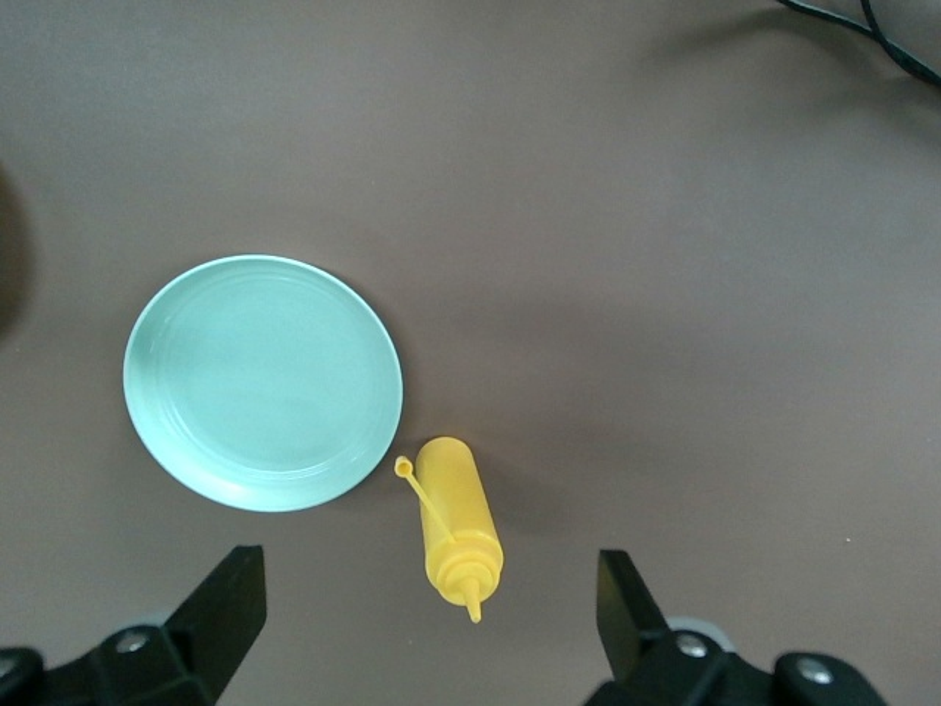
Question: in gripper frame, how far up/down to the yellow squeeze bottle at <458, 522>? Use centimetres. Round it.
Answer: down by 6 centimetres

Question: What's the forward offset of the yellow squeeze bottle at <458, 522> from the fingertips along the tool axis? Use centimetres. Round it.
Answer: 18 centimetres

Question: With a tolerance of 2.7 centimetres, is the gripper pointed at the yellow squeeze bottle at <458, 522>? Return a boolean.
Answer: false

